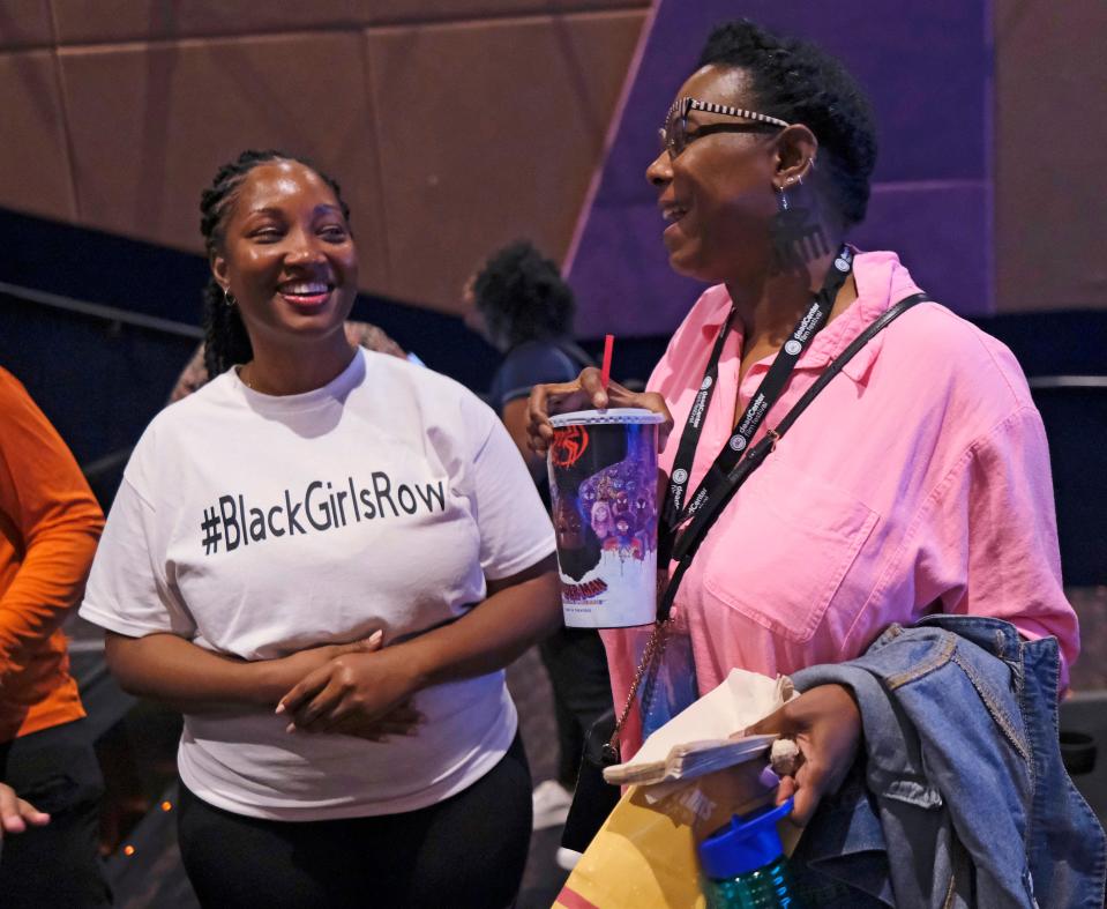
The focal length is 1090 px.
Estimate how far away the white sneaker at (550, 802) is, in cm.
310.9
